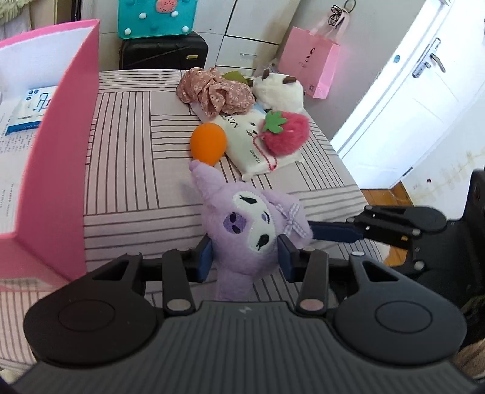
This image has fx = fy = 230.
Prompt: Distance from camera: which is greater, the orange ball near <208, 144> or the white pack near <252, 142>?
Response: the white pack

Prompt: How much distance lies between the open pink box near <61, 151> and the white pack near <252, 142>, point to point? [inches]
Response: 7.9 inches

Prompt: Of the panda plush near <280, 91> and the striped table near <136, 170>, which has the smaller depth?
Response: the striped table

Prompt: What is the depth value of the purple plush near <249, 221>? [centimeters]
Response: 14.6 centimeters

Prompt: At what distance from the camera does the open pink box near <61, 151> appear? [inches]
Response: 4.5 inches

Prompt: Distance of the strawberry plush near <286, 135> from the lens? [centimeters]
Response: 24.1 centimeters

